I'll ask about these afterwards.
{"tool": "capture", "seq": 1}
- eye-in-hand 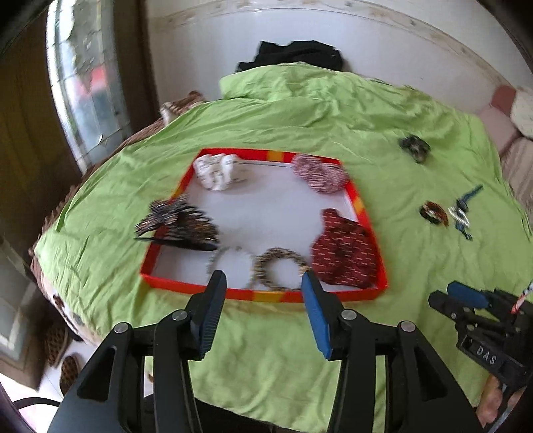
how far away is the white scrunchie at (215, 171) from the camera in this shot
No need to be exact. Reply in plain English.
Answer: About 11 in from the camera.
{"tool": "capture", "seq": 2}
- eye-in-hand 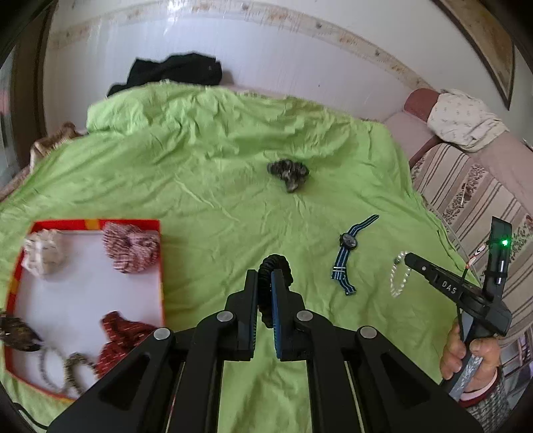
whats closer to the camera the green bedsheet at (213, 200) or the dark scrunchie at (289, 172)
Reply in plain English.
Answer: the green bedsheet
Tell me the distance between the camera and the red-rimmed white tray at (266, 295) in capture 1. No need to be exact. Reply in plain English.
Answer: Around 7 in.
